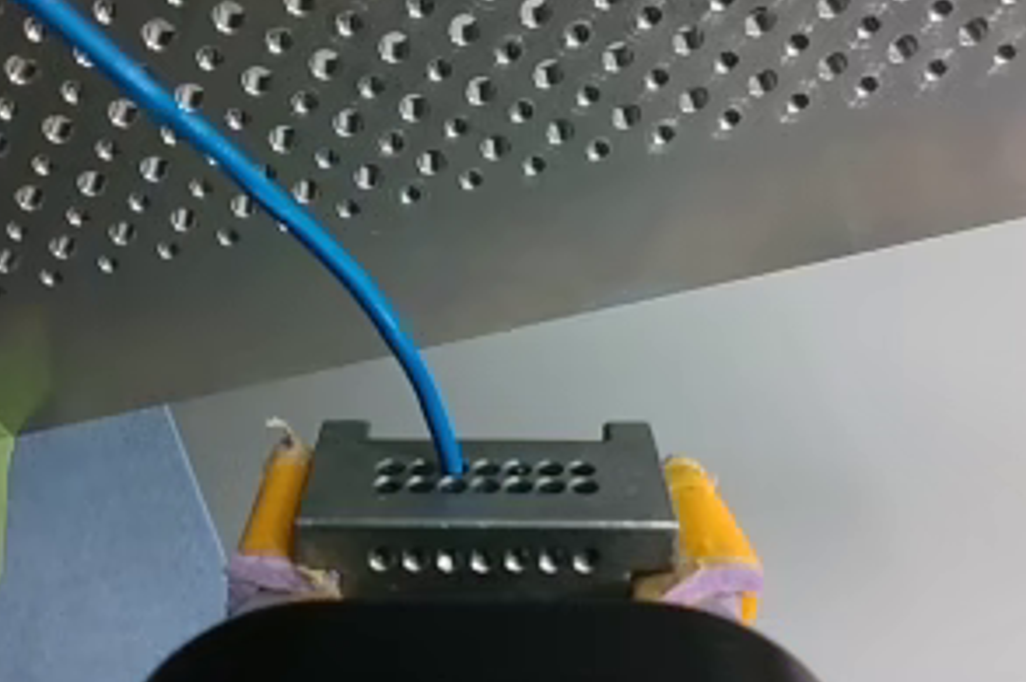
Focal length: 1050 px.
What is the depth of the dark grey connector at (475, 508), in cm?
11.2
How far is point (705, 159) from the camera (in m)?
0.328
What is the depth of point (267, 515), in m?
0.118
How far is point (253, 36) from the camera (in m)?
0.288
